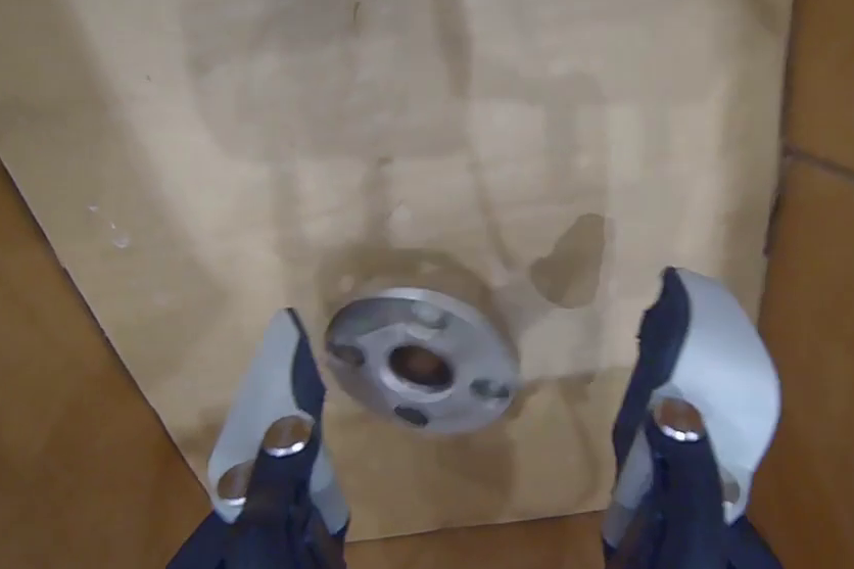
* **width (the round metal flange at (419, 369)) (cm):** 6
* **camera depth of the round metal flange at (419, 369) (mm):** 153
